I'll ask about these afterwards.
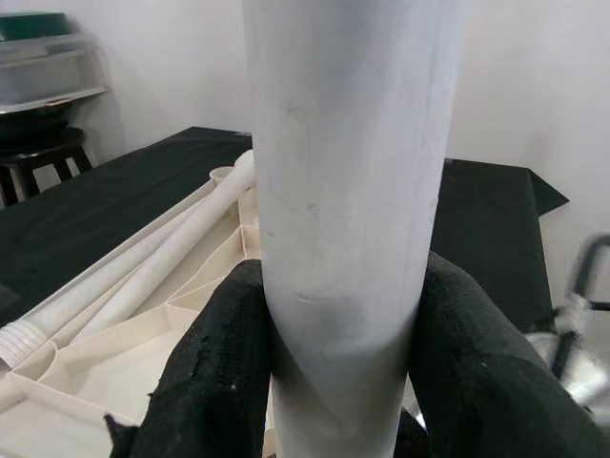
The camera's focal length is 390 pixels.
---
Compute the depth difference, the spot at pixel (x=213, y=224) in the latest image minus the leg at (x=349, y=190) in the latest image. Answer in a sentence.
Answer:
Behind the leg at (x=349, y=190) in the latest image, at a greater camera distance, sits the spot at pixel (x=213, y=224) in the latest image, by 426 millimeters.
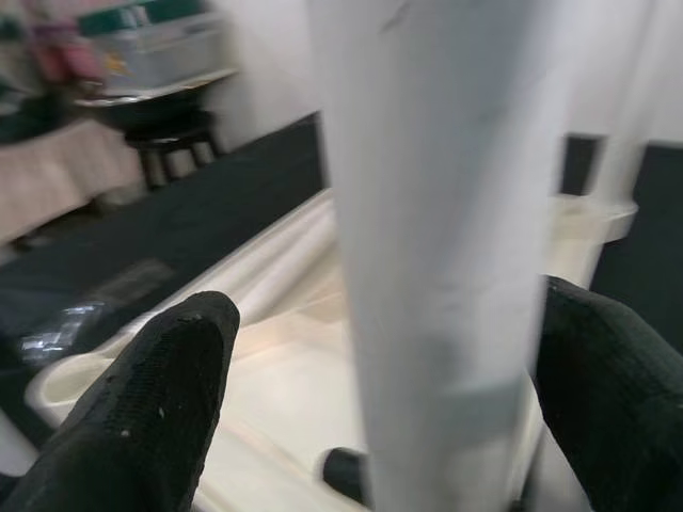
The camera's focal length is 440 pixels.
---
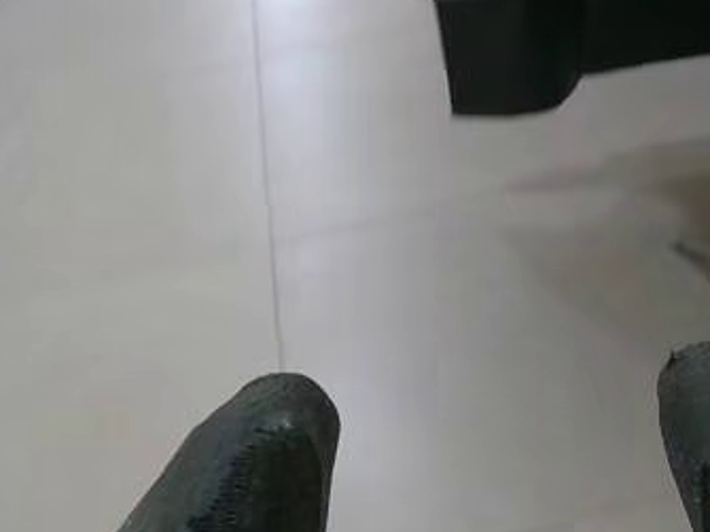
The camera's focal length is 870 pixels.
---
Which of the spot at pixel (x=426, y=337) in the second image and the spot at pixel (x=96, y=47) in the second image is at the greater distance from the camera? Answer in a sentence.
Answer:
Between the spot at pixel (x=426, y=337) in the second image and the spot at pixel (x=96, y=47) in the second image, the more distant from the lens is the spot at pixel (x=96, y=47) in the second image.
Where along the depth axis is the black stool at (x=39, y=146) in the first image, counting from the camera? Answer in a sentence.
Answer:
The depth of the black stool at (x=39, y=146) in the first image is 885 millimeters.
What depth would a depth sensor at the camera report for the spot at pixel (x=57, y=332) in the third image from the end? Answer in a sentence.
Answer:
The depth of the spot at pixel (x=57, y=332) in the third image from the end is 338 millimeters.
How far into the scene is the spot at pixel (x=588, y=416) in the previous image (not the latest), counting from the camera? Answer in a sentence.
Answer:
The spot at pixel (x=588, y=416) in the previous image (not the latest) lies at roughly 70 millimeters from the camera.
